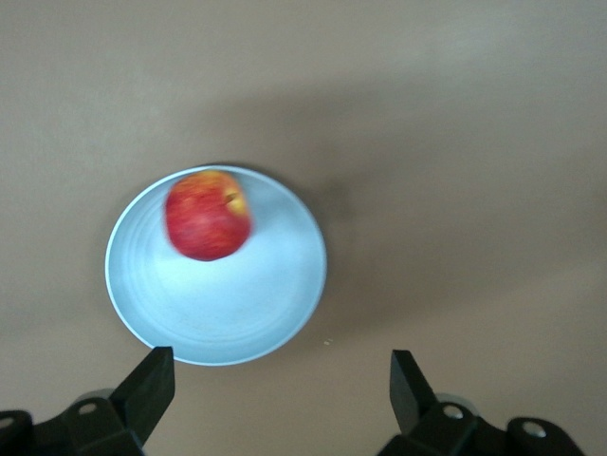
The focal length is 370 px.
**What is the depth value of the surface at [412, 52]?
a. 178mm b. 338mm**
b.

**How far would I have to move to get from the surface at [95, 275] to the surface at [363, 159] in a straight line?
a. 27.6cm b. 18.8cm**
a.

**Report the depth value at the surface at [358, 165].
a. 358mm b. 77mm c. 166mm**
a.

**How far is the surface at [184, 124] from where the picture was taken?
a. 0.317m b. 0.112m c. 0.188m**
a.

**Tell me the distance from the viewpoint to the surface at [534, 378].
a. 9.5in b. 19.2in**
b.

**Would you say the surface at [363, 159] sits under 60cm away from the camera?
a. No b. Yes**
b.

